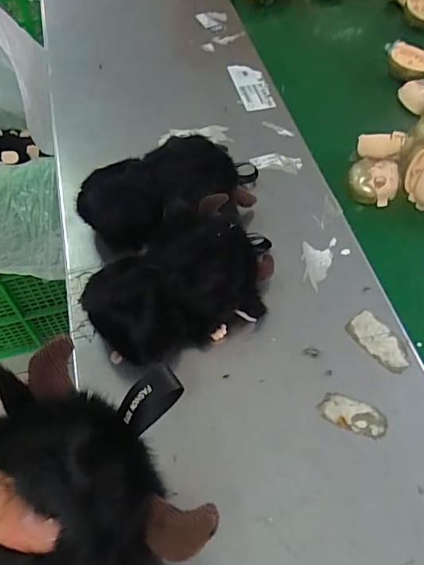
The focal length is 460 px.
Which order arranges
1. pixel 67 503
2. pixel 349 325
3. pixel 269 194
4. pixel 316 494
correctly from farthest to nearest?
pixel 269 194, pixel 349 325, pixel 316 494, pixel 67 503

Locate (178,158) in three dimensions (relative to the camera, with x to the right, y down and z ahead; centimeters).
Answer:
(-2.9, -10.0, 37.6)

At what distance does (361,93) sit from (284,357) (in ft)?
1.397

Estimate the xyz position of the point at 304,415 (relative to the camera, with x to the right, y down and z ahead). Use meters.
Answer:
(0.060, 0.088, 0.309)

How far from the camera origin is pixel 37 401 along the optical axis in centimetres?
16.5

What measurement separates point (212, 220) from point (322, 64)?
1.368 feet

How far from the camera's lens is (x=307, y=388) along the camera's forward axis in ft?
1.047

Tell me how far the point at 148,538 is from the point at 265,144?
382mm

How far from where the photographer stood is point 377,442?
11.89 inches

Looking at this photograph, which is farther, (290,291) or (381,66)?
(381,66)

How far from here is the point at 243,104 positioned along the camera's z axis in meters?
0.489

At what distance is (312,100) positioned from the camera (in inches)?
25.20

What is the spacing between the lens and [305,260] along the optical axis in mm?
379

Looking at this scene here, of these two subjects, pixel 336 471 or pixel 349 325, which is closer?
pixel 336 471

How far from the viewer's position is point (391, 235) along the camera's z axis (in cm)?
43.6

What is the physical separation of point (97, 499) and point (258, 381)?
0.621 ft

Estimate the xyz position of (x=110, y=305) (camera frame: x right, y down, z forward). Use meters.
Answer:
(-0.070, 0.016, 0.308)

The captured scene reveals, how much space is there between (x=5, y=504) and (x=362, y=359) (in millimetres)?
256

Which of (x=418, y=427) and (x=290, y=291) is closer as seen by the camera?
(x=418, y=427)

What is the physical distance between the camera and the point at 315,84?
642mm

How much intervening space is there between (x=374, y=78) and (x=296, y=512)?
52.9 cm

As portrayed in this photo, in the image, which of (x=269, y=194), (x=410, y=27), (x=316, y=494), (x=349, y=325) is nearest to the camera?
(x=316, y=494)

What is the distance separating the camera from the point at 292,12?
662mm
